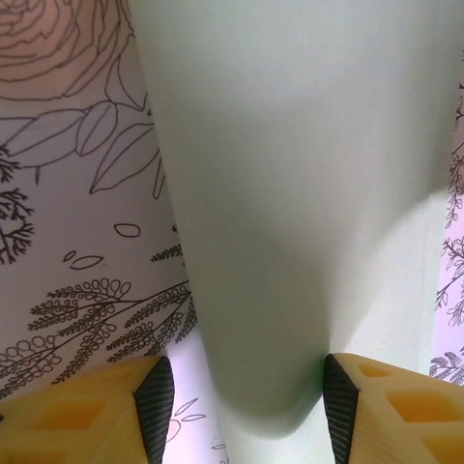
Measured from the fingertips, the line-drawn rose located at (26, 58) is 8.0 cm away.
